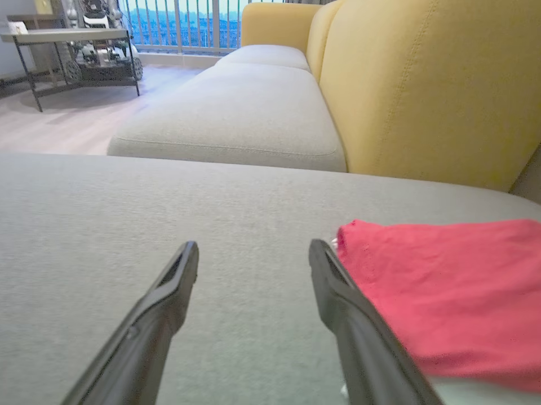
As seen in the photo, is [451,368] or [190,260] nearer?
[190,260]

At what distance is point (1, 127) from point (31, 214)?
183.2 centimetres

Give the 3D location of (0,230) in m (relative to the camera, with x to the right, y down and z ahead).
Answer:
(-0.274, 0.029, 0.258)

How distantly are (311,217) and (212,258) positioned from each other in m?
0.12

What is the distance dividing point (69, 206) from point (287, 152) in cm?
41.9

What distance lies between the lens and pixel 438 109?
19.08 inches

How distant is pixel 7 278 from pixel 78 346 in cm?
10.4

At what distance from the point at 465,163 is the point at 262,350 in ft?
1.70

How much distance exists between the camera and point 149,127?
0.62 metres

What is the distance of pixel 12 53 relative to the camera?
194.4cm

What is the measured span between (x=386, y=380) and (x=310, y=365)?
5.55 inches

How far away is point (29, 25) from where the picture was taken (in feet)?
6.73

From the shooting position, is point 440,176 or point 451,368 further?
point 440,176

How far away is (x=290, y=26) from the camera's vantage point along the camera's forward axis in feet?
7.27

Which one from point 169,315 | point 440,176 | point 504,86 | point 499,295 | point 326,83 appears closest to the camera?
point 169,315

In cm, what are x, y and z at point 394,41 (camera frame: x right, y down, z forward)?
(20.9, -27.2, 48.4)

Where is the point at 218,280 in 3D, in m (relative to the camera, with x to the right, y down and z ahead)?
(-0.043, 0.066, 0.231)

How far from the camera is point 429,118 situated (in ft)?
1.62

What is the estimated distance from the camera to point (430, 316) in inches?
6.93

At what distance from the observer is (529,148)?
1.634 feet

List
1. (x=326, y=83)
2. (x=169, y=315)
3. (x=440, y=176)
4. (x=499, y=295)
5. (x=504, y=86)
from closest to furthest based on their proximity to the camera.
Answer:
(x=169, y=315) < (x=499, y=295) < (x=504, y=86) < (x=440, y=176) < (x=326, y=83)

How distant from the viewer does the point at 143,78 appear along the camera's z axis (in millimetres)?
2606

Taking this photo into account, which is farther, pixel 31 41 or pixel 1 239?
pixel 31 41
